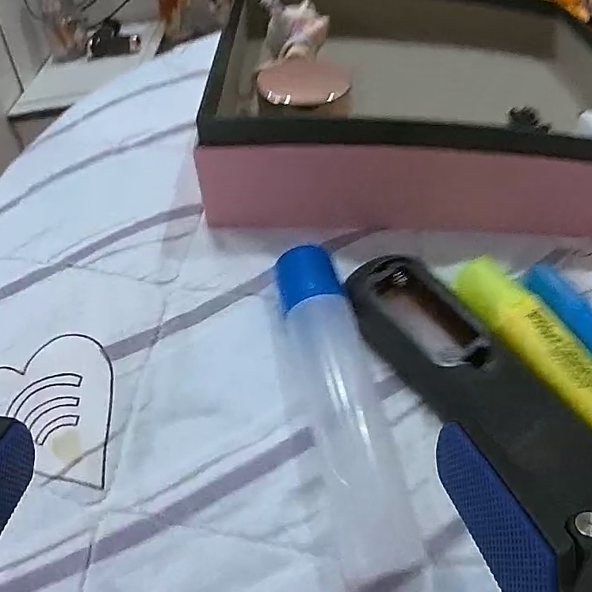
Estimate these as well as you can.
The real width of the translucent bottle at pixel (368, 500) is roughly 2.4 centimetres.
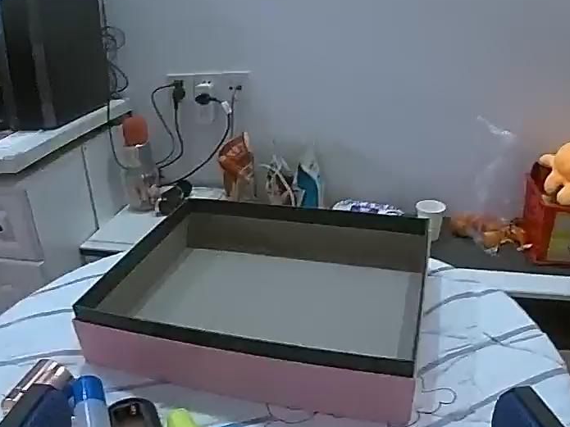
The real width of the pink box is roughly 29.6 centimetres.
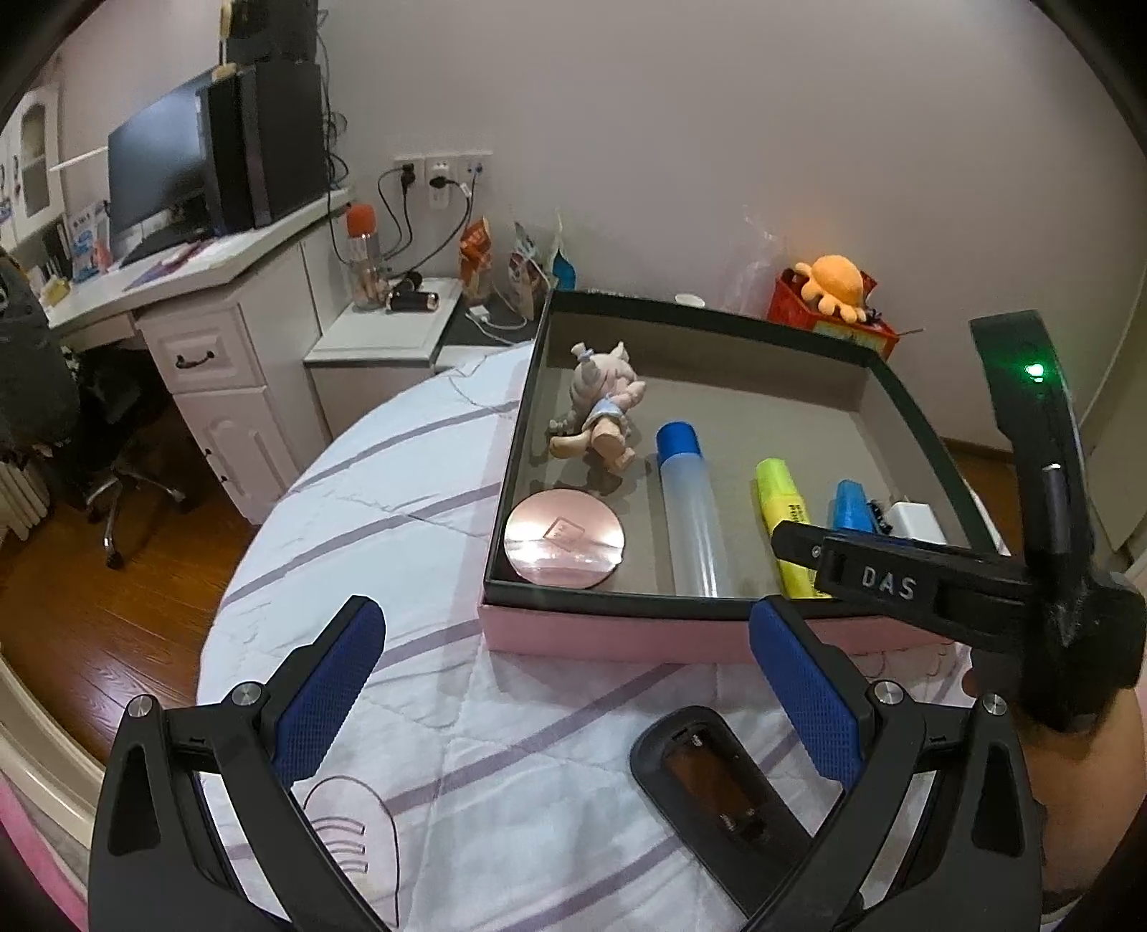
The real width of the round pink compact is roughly 4.4 centimetres.
